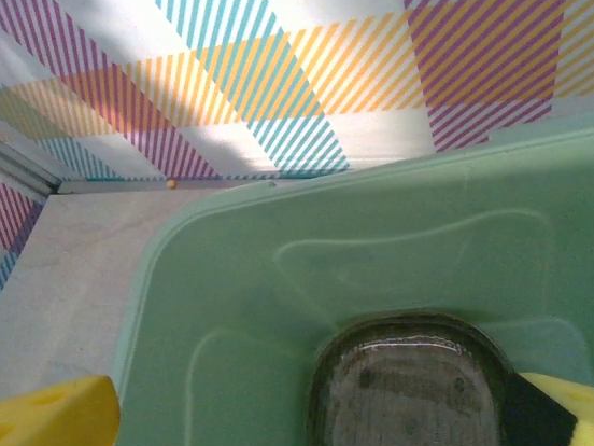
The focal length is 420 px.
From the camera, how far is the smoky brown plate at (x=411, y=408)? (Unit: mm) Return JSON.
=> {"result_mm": 292}
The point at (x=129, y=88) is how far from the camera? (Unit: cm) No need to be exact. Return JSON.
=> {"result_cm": 42}
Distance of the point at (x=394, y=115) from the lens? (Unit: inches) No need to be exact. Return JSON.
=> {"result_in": 14}
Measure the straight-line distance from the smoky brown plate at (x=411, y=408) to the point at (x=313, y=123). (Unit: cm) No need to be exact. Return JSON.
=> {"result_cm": 25}
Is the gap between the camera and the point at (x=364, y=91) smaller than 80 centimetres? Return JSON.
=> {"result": true}
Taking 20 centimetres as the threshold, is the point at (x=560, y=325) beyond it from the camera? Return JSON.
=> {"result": true}
